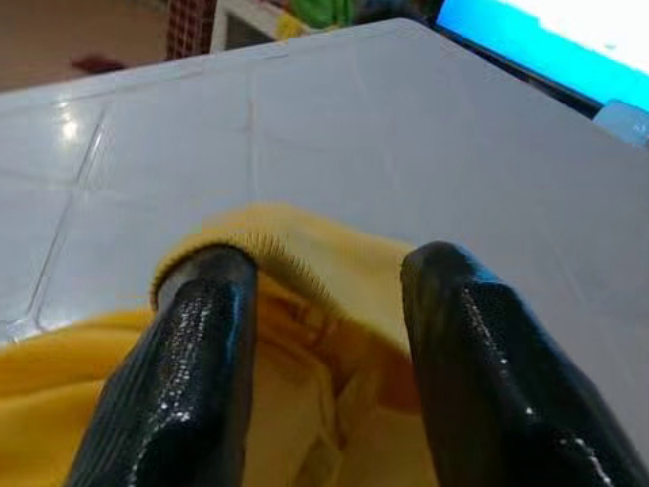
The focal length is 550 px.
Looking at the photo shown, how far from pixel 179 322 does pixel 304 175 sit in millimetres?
338

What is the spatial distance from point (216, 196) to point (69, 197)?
9.0 cm

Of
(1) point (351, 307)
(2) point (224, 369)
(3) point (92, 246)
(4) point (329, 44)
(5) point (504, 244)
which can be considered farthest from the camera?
(4) point (329, 44)

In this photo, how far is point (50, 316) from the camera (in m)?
0.256

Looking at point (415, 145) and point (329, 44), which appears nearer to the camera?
point (415, 145)

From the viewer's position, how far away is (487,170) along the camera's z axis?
481 mm

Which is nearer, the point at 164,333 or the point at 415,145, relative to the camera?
the point at 164,333

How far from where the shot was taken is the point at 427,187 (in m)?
0.432

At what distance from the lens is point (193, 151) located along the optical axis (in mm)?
389

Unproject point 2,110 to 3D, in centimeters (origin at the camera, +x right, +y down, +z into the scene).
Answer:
(-22.7, -9.4, 37.2)

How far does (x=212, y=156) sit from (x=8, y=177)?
0.132 meters

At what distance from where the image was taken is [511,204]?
448mm

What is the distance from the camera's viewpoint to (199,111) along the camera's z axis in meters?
0.433

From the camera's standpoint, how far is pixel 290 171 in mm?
400

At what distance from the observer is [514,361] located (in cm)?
6.6

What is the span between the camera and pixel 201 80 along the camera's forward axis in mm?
472

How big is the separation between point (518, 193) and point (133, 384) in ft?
1.461

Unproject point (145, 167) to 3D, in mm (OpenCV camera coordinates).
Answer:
(-120, -51, 362)

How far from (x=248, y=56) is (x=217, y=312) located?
1.653ft

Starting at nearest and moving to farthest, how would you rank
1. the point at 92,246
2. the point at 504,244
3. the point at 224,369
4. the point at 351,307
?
the point at 224,369 → the point at 351,307 → the point at 92,246 → the point at 504,244

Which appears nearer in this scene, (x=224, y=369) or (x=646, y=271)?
(x=224, y=369)

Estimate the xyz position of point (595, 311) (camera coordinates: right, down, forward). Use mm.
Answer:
(178, 45, 371)

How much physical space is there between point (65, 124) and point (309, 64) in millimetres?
260
